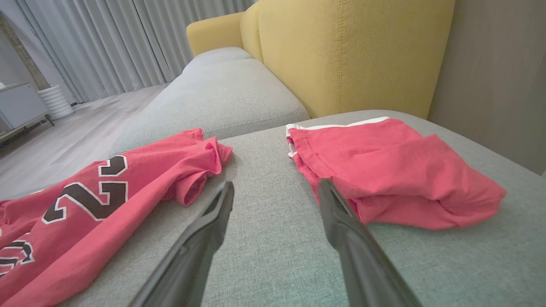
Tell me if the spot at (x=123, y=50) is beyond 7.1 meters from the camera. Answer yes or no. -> No
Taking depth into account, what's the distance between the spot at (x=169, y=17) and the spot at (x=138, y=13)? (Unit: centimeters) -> 39.6 centimeters
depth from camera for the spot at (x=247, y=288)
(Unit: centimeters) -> 15.2 centimeters
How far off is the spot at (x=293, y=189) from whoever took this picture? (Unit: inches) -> 9.0 inches
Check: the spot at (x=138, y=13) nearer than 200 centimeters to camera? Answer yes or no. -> No
